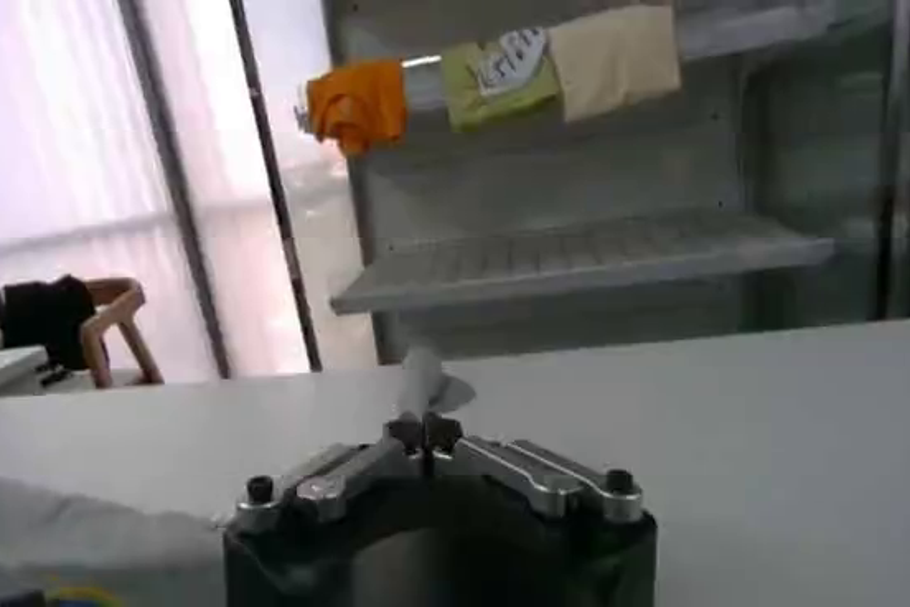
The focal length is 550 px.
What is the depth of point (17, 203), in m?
2.00
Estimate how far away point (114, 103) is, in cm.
179.1
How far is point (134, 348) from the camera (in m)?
1.62
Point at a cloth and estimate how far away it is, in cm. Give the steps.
Pixel: (612, 50)
Edge pixels: (558, 72), (676, 48)
Size in the image = √((676 − 558)² + (72 − 48)²) = 120 px
Real size ≈ 18.8 cm
Distance from the camera = focal length × real size / size in the image = 550 × 18.8 / 120 = 86.2 cm
